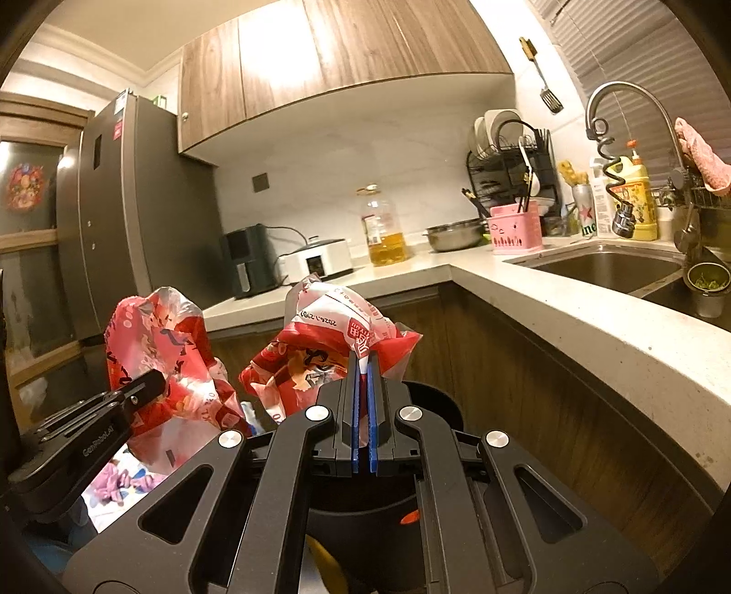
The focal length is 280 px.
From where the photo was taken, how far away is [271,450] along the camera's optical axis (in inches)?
2.50

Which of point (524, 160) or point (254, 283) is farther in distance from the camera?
point (254, 283)

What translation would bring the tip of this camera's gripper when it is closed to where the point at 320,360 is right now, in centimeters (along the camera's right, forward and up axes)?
(-2.2, 0.8, 0.1)

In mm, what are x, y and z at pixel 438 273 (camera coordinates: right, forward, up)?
(215, 762, 49)

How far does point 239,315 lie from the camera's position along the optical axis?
0.830m

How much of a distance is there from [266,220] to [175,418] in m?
1.330

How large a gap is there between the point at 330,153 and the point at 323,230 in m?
0.399

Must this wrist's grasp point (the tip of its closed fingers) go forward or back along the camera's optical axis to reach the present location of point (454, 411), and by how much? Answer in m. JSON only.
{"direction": "forward", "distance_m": 0.148}

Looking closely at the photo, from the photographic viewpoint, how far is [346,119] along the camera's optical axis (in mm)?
1184

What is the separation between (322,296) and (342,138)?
1.353 metres

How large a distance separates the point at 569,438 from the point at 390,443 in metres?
0.354

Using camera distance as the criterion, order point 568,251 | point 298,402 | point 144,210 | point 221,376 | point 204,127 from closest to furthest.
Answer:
point 298,402
point 221,376
point 568,251
point 144,210
point 204,127

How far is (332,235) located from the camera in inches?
52.36

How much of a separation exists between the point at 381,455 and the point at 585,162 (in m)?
1.049

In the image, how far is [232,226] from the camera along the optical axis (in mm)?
1351

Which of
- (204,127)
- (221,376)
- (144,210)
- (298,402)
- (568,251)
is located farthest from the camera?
(204,127)

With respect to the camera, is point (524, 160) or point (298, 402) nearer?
point (298, 402)

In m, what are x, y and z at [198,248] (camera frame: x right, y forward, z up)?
(-0.755, 1.116, 0.194)

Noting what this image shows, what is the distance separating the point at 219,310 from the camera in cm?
93.4

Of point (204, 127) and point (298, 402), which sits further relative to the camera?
point (204, 127)

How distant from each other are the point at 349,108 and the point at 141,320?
49.15 inches

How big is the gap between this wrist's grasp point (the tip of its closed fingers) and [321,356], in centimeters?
2.3

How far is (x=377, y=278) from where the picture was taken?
801 mm

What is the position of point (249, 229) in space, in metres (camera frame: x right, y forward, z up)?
(-0.501, 1.150, 0.275)

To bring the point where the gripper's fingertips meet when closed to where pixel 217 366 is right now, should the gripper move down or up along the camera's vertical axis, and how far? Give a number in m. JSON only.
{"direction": "down", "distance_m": 0.022}

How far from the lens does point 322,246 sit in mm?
1038

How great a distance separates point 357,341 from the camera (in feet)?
0.403
